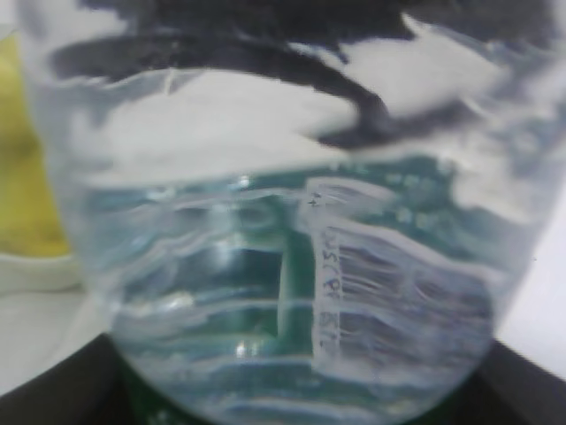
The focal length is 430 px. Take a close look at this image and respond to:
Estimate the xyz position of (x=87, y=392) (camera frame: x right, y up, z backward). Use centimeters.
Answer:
(-3.1, -3.1, -6.9)

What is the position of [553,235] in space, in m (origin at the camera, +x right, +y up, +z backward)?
(0.139, -0.020, -0.227)

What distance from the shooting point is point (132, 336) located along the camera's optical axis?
89mm

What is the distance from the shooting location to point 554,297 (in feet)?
0.633

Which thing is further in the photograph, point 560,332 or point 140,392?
point 560,332

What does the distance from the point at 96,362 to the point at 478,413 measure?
6.5 centimetres

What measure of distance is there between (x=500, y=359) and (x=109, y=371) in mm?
69

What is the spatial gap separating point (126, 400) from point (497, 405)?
59mm

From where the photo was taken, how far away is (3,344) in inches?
6.28

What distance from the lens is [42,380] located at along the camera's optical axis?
0.243 feet

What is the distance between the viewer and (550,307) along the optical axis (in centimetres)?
18.8

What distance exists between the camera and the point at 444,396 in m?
0.083

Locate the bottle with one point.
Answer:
(291, 220)

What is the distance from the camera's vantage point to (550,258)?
0.213m

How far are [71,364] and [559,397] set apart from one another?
0.267ft

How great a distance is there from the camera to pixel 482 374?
0.244 feet

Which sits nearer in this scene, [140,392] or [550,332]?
[140,392]
